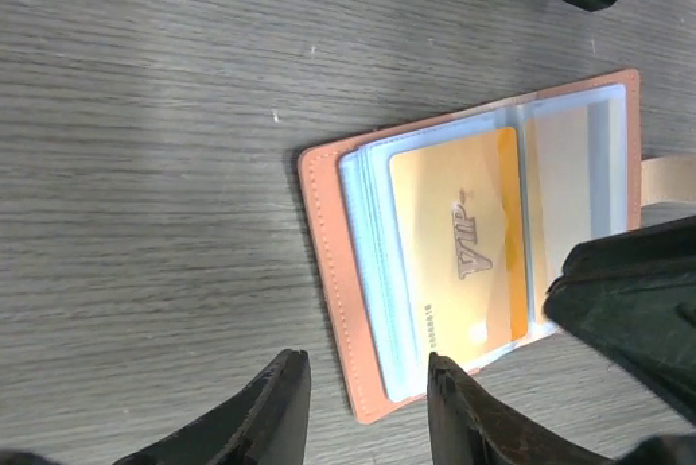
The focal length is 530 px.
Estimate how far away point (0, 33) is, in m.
0.125
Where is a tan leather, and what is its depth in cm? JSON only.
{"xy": [687, 179], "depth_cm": 24.1}
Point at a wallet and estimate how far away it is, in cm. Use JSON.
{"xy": [447, 220], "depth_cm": 18.9}
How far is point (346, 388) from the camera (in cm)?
20.1
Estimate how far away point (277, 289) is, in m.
0.176
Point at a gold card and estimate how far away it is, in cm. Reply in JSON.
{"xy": [455, 188], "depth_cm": 18.7}
